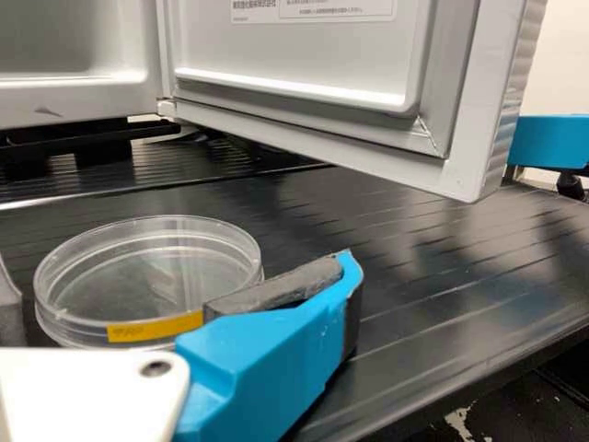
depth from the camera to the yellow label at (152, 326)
15.4 centimeters.

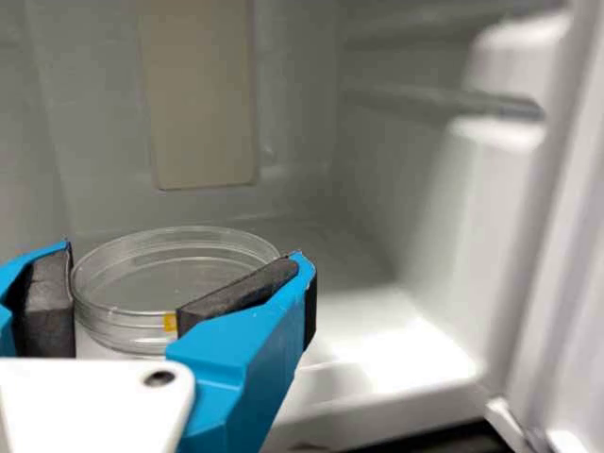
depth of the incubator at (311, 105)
44.1 centimeters.

